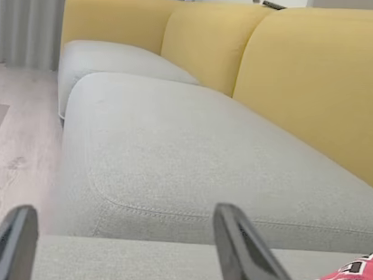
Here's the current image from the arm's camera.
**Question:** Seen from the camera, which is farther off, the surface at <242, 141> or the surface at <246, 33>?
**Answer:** The surface at <246, 33> is farther.

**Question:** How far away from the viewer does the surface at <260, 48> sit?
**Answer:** Depth: 5.2 feet.

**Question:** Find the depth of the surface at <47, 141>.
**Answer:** Maybe 5.8 feet.

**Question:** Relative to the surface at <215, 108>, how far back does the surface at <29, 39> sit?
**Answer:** The surface at <29, 39> sits 7.3 feet further back.

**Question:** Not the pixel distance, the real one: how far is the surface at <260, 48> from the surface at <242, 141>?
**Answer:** Best guess: 2.5 feet.

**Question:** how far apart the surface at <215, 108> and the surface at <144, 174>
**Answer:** Straight line: 2.0 feet.

